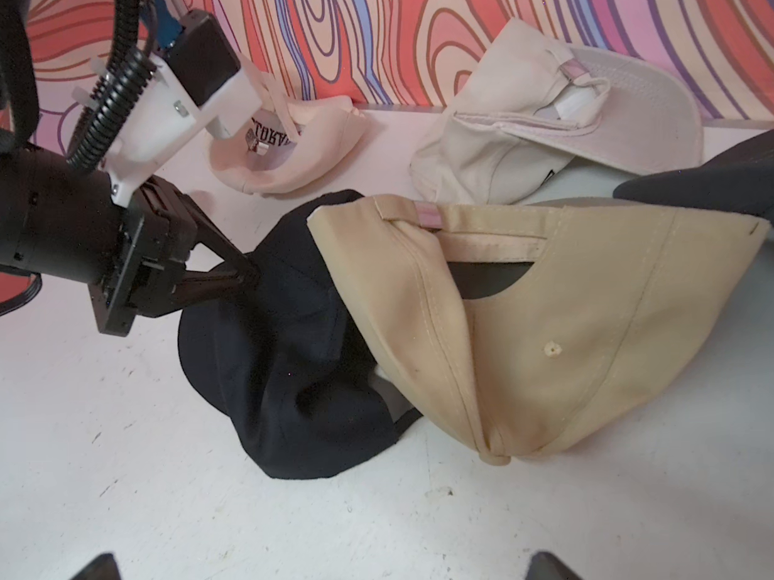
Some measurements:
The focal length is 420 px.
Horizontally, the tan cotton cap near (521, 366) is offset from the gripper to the right.
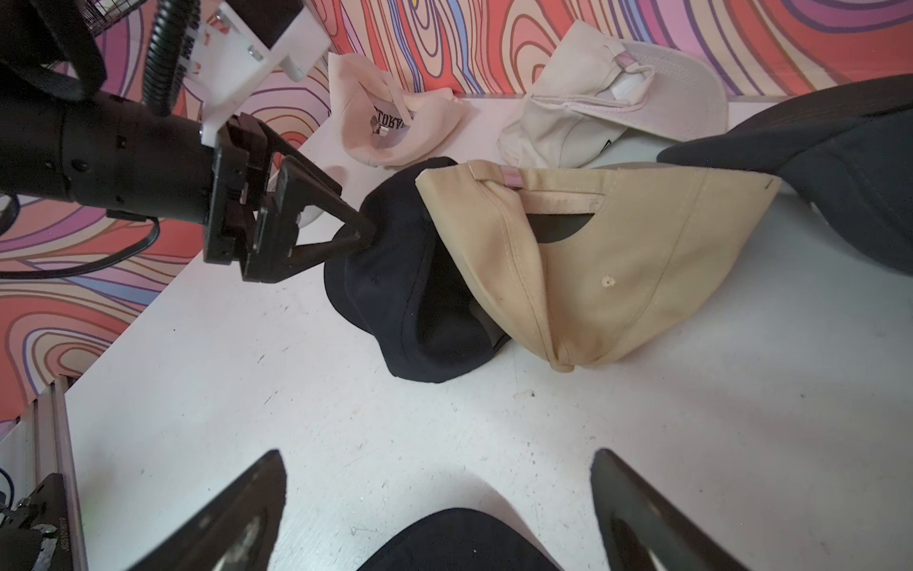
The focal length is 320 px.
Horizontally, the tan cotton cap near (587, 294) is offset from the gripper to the right.
